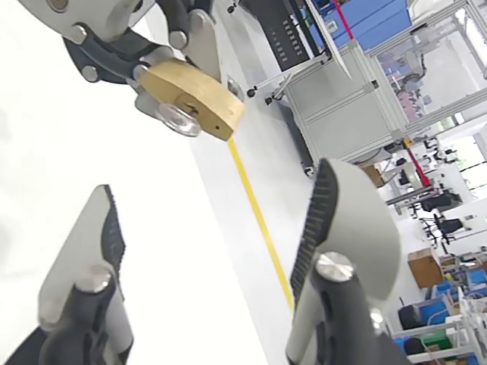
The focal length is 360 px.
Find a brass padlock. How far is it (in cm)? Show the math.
Position in the image: (195, 100)
Edges: (150, 66), (238, 123)
Size in the image = √((238 - 150)² + (123 - 66)²) = 105 px
Actual size ≈ 5.0 cm
Depth = focal length × actual size / size in the image = 360 × 5.0 / 105 = 17.1 cm
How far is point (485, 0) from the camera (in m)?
3.002
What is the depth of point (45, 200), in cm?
35.3
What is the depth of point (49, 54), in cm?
42.9
